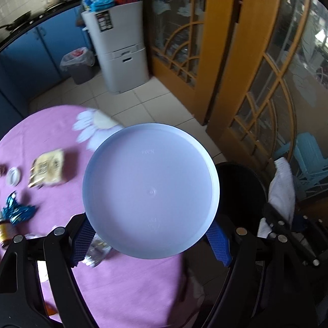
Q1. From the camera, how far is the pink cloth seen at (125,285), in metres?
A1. 0.152

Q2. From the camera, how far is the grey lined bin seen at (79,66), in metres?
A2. 0.993

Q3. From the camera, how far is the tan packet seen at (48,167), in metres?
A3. 0.187

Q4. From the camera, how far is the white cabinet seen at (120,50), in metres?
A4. 0.776

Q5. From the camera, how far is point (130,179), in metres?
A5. 0.086

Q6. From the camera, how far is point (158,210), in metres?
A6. 0.082

